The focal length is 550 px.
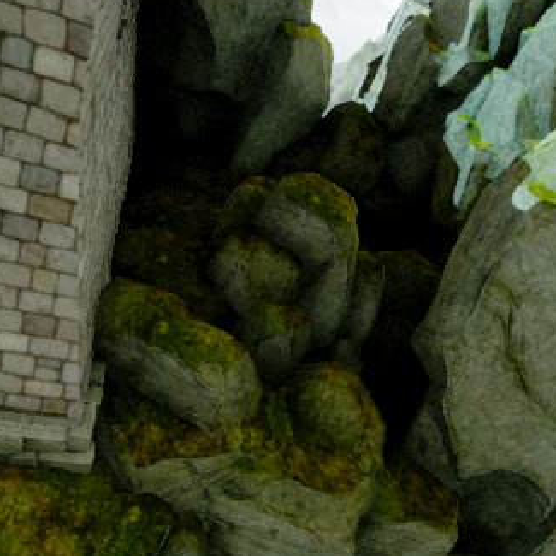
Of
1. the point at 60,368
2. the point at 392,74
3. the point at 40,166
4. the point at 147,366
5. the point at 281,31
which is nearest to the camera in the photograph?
the point at 40,166

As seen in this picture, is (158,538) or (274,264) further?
(274,264)

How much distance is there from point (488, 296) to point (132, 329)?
266 inches

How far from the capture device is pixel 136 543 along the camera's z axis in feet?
27.1

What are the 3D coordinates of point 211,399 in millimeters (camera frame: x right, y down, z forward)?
(-1176, 2168, 9596)

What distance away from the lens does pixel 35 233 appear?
740 centimetres

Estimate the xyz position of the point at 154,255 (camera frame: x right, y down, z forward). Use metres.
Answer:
(-2.81, -0.47, 12.62)

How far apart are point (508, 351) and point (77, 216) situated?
8048 millimetres

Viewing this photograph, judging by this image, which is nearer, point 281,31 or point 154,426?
point 154,426

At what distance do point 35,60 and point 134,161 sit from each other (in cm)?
1189

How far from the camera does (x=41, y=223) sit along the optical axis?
7365mm

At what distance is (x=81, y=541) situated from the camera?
807cm

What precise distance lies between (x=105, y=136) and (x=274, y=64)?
8.10 meters

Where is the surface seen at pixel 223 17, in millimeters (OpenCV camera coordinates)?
(-1453, -6900, 15073)

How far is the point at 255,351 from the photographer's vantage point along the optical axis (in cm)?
1119

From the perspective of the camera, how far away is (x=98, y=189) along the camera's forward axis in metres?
9.29

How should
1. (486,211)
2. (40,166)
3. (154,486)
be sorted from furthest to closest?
(486,211) → (154,486) → (40,166)

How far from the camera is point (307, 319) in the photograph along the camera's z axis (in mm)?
11767

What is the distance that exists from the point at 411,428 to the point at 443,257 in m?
7.37

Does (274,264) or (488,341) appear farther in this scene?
(274,264)

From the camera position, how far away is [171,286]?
11774 millimetres

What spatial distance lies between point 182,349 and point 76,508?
3026 mm

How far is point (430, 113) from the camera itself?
1811 cm
